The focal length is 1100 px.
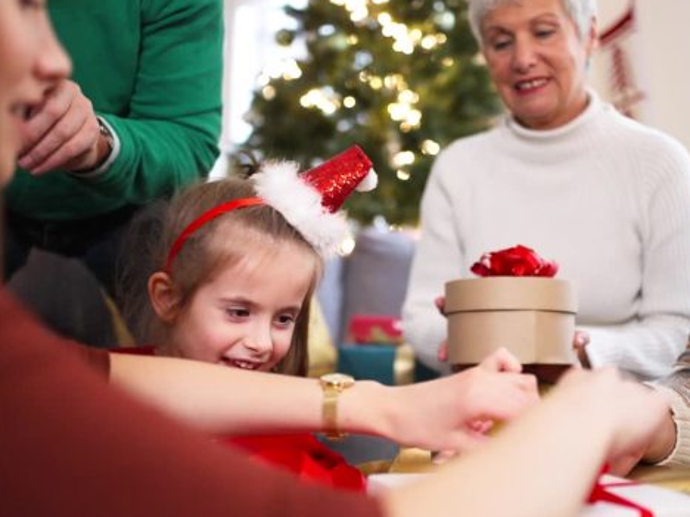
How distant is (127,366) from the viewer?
1203 millimetres

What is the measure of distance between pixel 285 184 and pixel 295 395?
21.4 inches

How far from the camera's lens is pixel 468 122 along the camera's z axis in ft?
16.0

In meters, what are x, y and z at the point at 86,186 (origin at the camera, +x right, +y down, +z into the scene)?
(-0.38, -0.11, 1.65)

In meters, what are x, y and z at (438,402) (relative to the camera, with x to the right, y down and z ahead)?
(0.10, 0.15, 1.15)

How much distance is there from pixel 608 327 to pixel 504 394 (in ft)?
4.29

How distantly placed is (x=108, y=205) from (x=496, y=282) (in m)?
0.64

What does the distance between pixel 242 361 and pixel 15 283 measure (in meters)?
0.46

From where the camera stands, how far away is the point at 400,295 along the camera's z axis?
4950 millimetres

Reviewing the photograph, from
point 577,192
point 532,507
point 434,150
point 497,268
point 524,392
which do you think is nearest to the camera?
point 532,507

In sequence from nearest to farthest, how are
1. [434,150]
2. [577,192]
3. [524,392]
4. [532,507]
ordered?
[532,507]
[524,392]
[577,192]
[434,150]

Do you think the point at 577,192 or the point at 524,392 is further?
the point at 577,192

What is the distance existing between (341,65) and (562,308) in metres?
3.53

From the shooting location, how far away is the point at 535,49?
8.13ft

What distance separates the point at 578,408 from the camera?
0.70 metres

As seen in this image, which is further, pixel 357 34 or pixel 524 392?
pixel 357 34

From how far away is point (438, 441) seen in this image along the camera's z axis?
1.15m

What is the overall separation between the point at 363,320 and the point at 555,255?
210 cm

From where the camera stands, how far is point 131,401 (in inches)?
22.6

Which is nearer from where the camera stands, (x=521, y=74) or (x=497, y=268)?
(x=497, y=268)

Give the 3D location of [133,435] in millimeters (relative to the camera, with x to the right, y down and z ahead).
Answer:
(-105, 88, 555)

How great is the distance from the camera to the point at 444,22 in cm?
489

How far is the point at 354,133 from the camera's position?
4.87m
